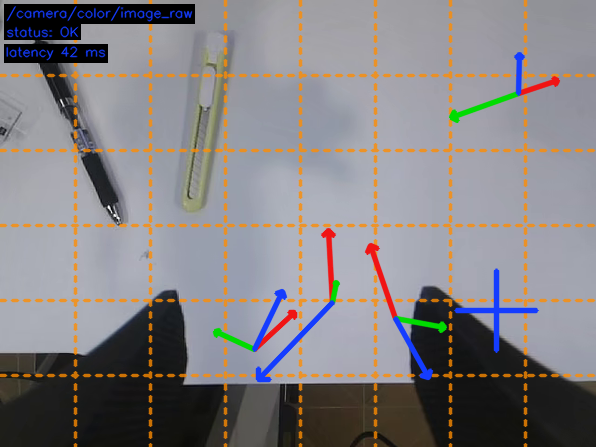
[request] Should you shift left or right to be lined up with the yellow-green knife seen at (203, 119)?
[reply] left
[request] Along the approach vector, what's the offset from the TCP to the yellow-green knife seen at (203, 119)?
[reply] 0.223m
